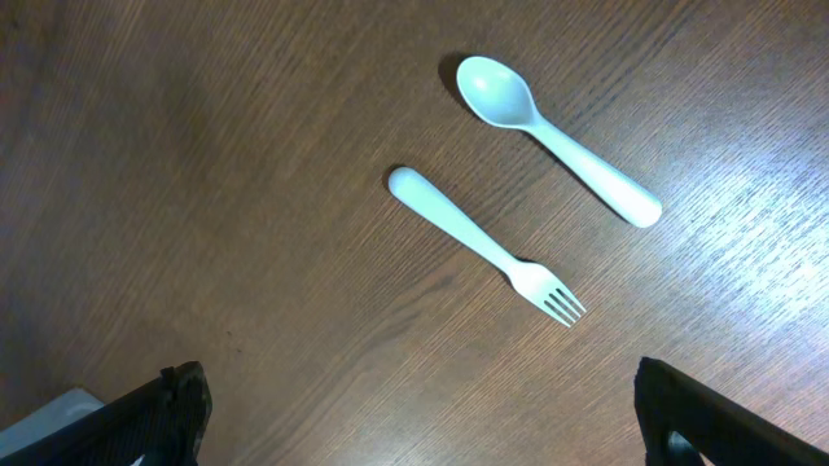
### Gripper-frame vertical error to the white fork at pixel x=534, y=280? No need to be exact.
down by 8 cm

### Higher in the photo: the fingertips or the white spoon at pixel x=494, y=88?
the white spoon at pixel x=494, y=88

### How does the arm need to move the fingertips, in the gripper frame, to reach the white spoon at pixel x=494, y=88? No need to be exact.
right by 5 cm; up by 4 cm; forward by 20 cm

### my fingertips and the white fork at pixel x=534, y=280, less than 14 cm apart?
no

